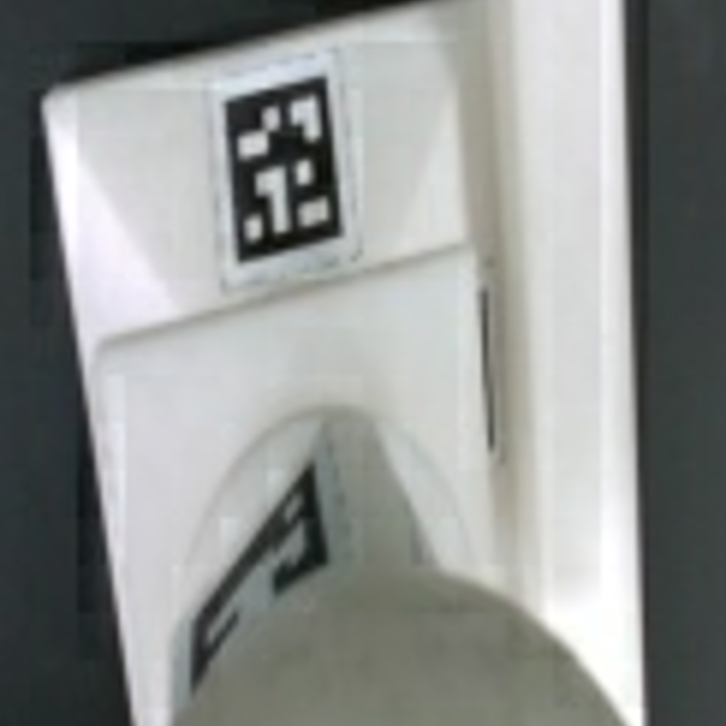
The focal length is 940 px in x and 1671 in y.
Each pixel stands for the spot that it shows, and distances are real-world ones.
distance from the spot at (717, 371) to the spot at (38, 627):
15.8 centimeters
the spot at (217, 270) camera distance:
18.0 centimeters
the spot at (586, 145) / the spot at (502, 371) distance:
3.6 centimeters
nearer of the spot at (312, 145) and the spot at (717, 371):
the spot at (312, 145)
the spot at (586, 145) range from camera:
17.4 centimeters
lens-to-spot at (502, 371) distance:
19.7 centimeters
